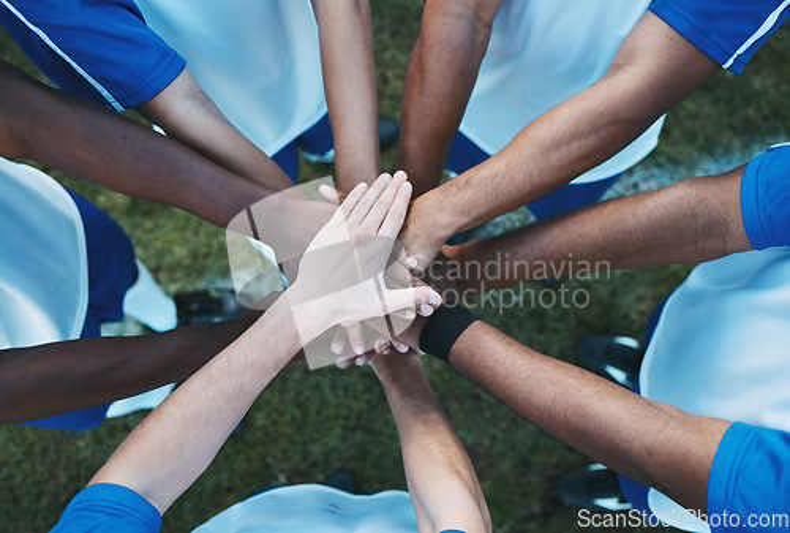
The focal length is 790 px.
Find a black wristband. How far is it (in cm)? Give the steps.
Pixel: (444, 331)
Endpoints: (427, 351), (463, 309)
Apparent size = √((463 − 427)² + (351 − 309)²) = 55 px
Real size ≈ 7.4 cm
Depth = focal length × real size ÷ apparent size = 790 × 7.4 ÷ 55 = 106.3 cm
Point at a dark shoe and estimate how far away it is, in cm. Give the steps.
Pixel: (593, 489)
Endpoints: (556, 481), (632, 506)
Apparent size = √((632 − 556)² + (506 − 481)²) = 80 px
Real size ≈ 14.2 cm
Depth = focal length × real size ÷ apparent size = 790 × 14.2 ÷ 80 = 140.2 cm
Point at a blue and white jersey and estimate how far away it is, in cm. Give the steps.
Pixel: (248, 513)
Endpoints: (62, 516), (460, 532)
Apparent size = √((460 − 62)² + (532 − 516)²) = 398 px
Real size ≈ 55.6 cm
Depth = focal length × real size ÷ apparent size = 790 × 55.6 ÷ 398 = 110.4 cm
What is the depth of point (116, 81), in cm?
94.4
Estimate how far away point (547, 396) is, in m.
0.940
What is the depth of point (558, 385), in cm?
94.1
